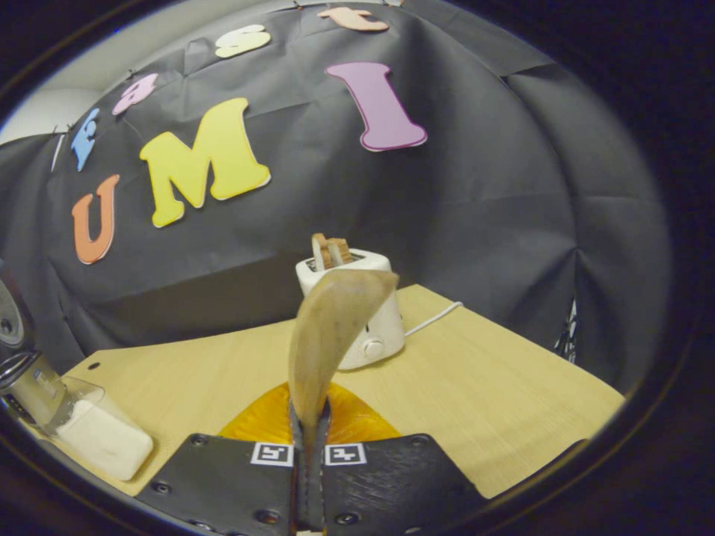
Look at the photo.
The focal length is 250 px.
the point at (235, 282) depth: 530 mm.
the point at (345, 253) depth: 412 mm.
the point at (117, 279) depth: 485 mm.
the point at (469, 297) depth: 590 mm.
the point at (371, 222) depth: 542 mm.
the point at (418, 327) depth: 416 mm.
